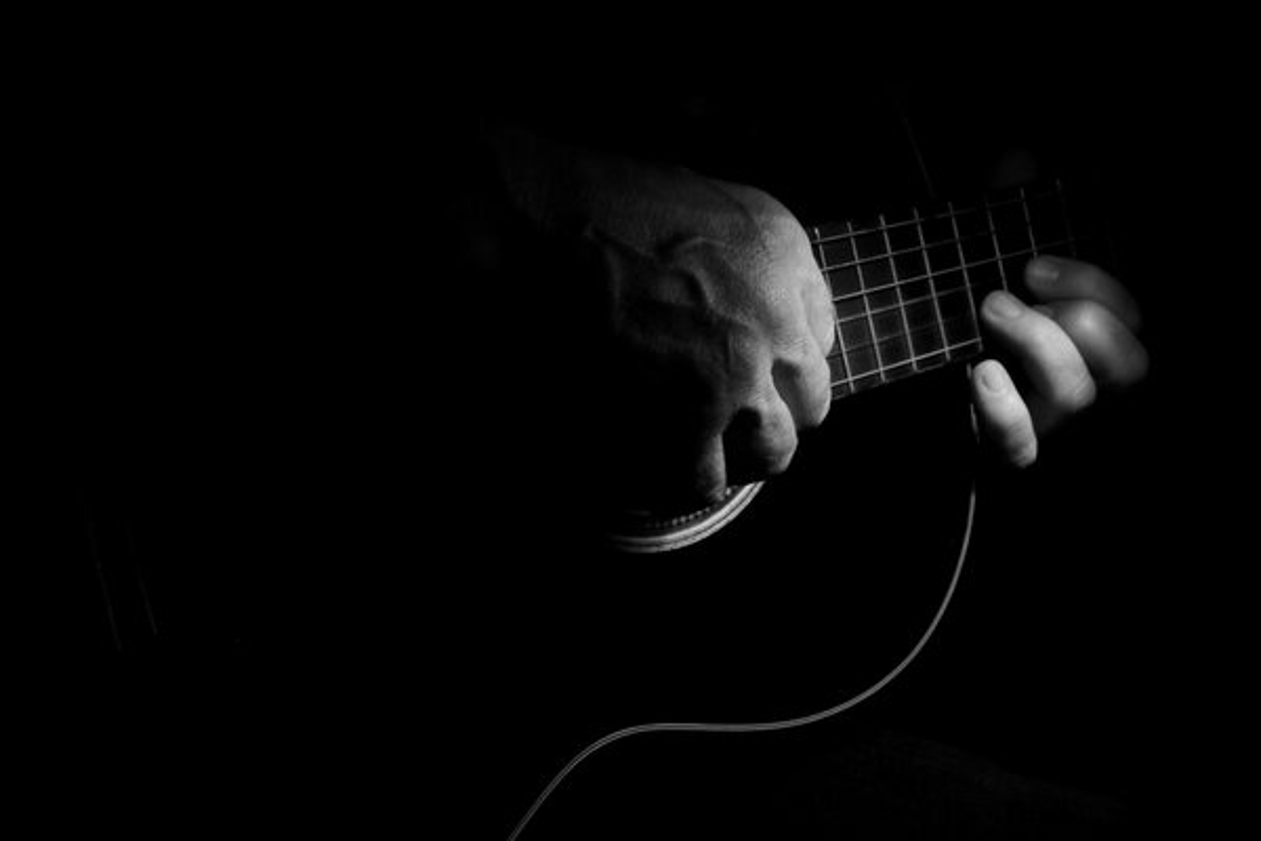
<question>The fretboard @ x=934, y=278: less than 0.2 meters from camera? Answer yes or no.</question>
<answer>no</answer>
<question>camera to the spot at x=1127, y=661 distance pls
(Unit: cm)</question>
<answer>It's 45.7 centimeters away.</answer>
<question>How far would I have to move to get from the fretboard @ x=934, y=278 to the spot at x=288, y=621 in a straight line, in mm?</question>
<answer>roughly 239 millimeters</answer>
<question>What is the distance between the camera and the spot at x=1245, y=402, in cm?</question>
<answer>About 37.4 centimeters from the camera.</answer>
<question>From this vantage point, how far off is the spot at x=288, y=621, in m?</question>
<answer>That's 0.266 meters.</answer>
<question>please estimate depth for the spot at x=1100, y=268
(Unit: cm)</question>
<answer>It's 34.3 centimeters away.</answer>
